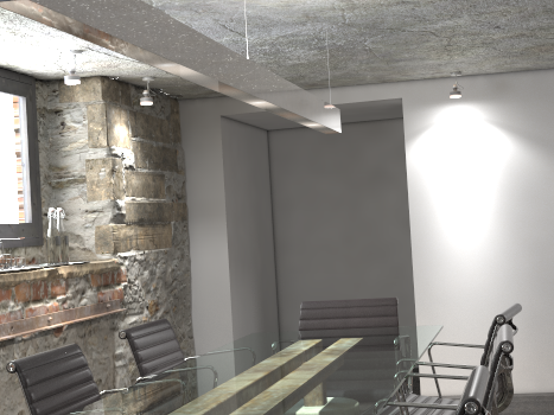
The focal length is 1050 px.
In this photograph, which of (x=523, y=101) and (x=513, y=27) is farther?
(x=523, y=101)

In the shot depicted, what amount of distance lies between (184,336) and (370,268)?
193cm

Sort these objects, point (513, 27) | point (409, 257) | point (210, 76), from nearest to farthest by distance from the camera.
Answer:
point (210, 76), point (513, 27), point (409, 257)

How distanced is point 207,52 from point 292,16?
190 cm

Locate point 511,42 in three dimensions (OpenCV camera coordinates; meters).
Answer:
(1.30, -0.92, 5.75)

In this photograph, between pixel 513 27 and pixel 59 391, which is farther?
pixel 513 27

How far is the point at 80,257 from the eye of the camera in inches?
244

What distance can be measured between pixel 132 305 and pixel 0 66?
63.2 inches

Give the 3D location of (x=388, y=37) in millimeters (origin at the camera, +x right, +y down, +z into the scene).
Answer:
(578, -881, 5406)

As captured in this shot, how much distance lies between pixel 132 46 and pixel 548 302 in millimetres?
5095

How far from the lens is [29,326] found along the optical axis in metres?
5.01

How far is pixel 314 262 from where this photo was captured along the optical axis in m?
8.67

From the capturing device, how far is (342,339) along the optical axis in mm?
4476

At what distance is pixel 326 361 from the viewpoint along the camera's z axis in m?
3.81

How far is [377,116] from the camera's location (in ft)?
27.2

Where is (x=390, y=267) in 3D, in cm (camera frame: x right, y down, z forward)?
(93, 49, 852)

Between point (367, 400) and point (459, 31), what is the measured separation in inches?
114

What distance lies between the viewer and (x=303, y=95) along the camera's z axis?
162 inches

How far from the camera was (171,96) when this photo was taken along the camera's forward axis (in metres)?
7.43

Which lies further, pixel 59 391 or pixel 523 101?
pixel 523 101

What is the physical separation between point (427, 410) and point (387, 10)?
1786mm

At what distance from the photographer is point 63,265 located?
215 inches

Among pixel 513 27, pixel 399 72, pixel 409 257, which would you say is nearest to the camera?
pixel 513 27
